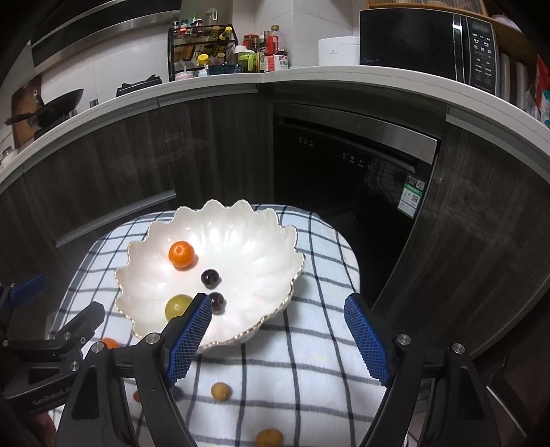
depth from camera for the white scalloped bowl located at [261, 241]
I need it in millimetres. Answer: about 361 millimetres
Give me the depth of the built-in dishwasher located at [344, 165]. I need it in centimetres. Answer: about 51.2 centimetres
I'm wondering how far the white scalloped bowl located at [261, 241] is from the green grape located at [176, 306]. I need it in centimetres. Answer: about 18.1 centimetres
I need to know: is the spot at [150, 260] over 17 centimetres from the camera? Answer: yes
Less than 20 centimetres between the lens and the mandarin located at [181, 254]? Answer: no
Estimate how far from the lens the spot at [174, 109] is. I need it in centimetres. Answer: about 54.2 centimetres
